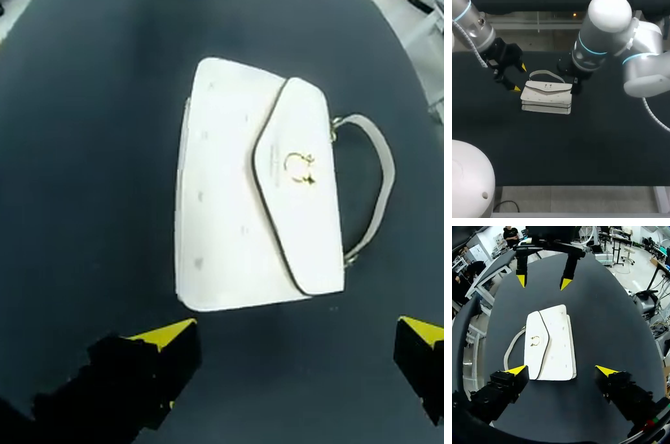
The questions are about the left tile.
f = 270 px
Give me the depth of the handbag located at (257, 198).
The distance between the camera and the handbag located at (257, 198) comes out to 19 cm.
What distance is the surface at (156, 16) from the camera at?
Seen from the camera, the surface at (156, 16) lies at a depth of 28 cm.
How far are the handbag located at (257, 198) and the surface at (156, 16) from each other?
The distance from the handbag located at (257, 198) to the surface at (156, 16) is 29 cm.
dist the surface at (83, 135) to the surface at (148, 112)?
The surface at (83, 135) and the surface at (148, 112) sit about 7 cm from each other.
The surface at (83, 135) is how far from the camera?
The surface at (83, 135) has a depth from the camera of 24 cm.
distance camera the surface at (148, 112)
The surface at (148, 112) has a depth from the camera of 25 cm.
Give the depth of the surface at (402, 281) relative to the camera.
The estimated depth of the surface at (402, 281) from the camera is 26 cm.
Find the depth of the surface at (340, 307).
The distance from the camera to the surface at (340, 307) is 24 cm.
